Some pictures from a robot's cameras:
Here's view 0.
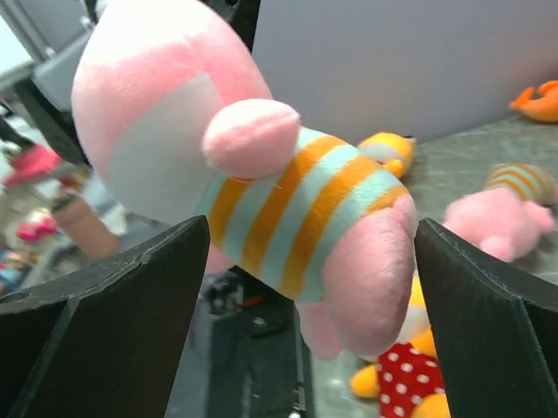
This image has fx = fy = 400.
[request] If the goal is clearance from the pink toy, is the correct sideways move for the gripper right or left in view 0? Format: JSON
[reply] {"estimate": "right"}
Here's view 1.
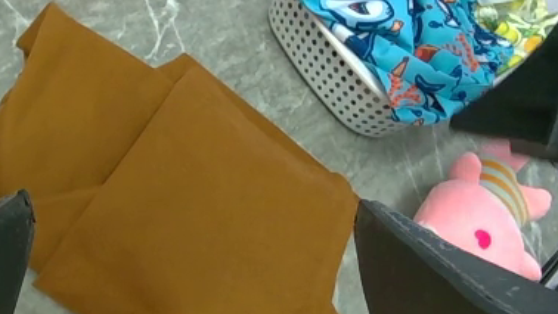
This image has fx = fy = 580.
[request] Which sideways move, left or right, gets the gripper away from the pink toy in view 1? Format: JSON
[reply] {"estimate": "left"}
